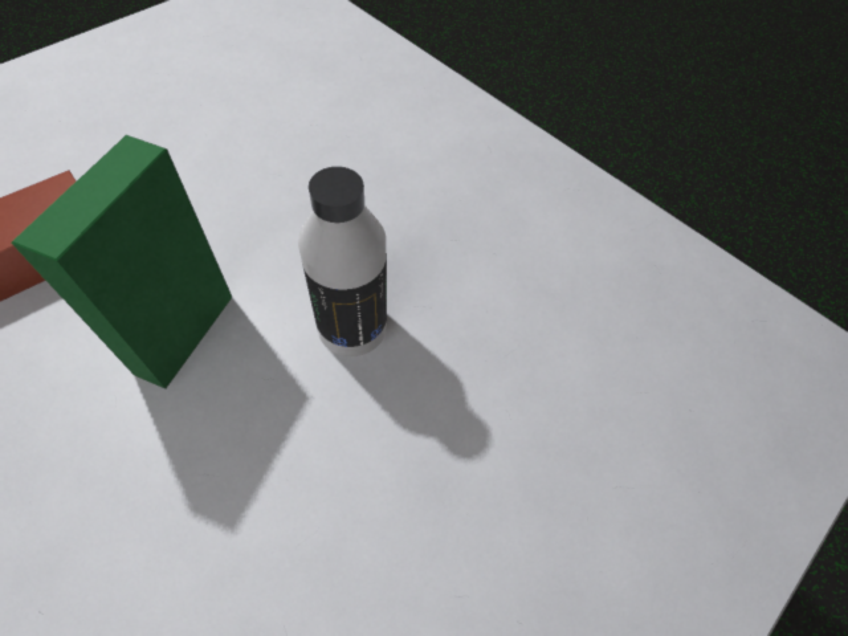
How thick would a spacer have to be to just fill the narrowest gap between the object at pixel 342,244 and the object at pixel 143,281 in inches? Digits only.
2.8
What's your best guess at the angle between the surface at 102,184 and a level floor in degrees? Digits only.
0
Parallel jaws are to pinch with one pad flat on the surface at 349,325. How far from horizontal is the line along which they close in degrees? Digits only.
0
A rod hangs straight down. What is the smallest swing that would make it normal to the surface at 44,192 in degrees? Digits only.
0
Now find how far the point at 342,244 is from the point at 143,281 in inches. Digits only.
4.8
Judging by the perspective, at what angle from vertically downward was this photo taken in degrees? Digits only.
32
